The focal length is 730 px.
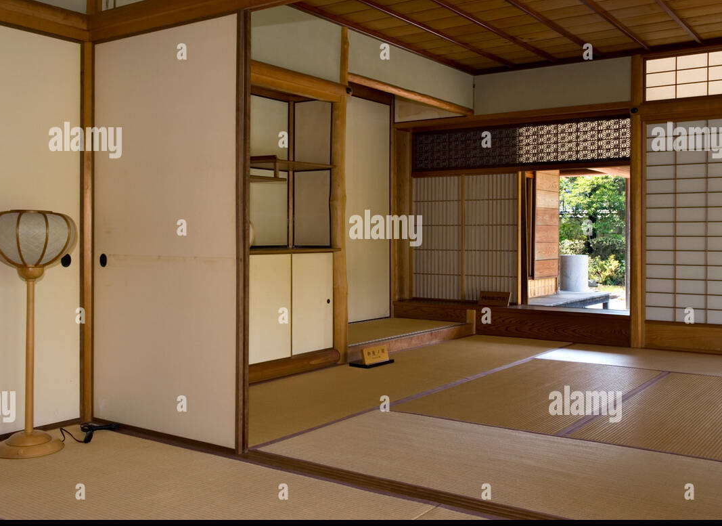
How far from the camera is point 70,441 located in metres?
3.62

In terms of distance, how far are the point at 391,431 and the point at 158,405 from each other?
47.4 inches

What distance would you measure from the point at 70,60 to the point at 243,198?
53.8 inches

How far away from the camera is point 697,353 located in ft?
20.6

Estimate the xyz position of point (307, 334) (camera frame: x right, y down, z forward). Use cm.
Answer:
(-41, 54, 554)

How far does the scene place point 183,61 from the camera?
361 cm

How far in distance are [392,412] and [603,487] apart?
1.53 m

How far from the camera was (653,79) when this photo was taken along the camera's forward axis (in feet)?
21.6

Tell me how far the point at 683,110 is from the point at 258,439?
4840mm

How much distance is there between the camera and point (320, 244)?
5795 millimetres

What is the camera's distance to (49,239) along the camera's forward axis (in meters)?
3.38

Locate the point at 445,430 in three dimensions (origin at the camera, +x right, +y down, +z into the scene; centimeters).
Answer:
(44, 88, 379)

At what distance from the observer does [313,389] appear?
4834 millimetres

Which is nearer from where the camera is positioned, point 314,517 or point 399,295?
point 314,517

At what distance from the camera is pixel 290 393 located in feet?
15.5

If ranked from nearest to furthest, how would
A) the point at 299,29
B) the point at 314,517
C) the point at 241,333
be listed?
the point at 314,517
the point at 241,333
the point at 299,29

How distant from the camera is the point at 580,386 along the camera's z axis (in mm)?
4908

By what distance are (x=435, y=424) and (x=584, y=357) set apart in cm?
268

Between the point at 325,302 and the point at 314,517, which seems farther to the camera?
the point at 325,302

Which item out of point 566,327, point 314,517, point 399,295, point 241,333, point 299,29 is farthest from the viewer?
point 399,295

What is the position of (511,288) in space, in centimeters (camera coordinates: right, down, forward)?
(160, 27, 766)

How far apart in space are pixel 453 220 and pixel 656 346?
2582mm

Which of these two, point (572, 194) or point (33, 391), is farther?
point (572, 194)
